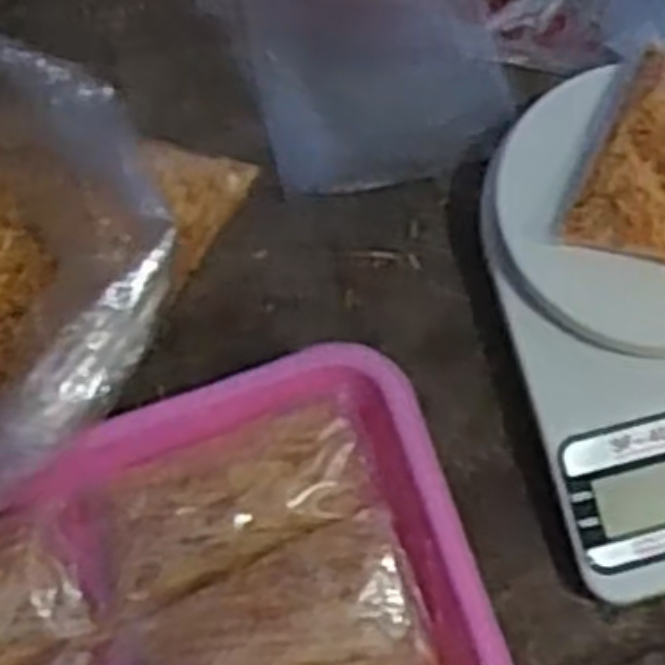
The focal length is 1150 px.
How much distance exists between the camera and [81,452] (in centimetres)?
37.5

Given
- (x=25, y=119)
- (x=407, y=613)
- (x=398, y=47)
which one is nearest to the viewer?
(x=407, y=613)

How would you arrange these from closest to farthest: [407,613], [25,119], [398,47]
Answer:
[407,613]
[25,119]
[398,47]

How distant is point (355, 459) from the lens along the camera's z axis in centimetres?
37.8

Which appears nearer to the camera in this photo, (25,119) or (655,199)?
(655,199)

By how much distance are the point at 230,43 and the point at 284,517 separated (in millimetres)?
208

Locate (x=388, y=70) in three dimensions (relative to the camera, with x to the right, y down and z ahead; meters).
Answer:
(0.022, -0.107, 0.465)

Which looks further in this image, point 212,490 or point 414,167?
point 414,167

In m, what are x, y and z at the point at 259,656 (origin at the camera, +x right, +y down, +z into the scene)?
(-0.020, 0.094, 0.356)

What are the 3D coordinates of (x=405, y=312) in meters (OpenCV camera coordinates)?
(0.027, -0.007, 0.430)

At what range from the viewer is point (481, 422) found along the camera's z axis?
40.6 cm

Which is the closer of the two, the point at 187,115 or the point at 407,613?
the point at 407,613

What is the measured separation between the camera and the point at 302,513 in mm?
376

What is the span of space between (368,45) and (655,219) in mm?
157

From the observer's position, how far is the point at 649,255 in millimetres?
374

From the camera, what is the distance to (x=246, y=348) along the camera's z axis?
1.405ft

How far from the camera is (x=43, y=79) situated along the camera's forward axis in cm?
39.7

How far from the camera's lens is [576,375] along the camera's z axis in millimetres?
386

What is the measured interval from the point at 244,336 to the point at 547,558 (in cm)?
13.4

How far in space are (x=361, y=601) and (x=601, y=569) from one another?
0.077 metres

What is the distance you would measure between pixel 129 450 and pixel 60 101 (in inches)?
4.75

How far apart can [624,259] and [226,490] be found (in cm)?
15.2

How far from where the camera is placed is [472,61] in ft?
1.504
